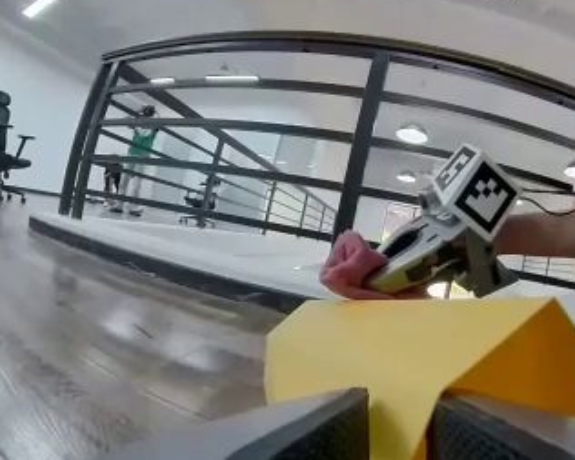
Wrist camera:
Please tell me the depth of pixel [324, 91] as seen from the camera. The range from the camera to pixel [324, 91] is 38.5 inches.
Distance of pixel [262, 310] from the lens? Seen from the camera, pixel [262, 310] lies at a depth of 32.1 inches.
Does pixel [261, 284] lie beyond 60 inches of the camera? No
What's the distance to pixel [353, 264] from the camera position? Seen from the camera, pixel [353, 264] lies at a depth of 10.4 inches.
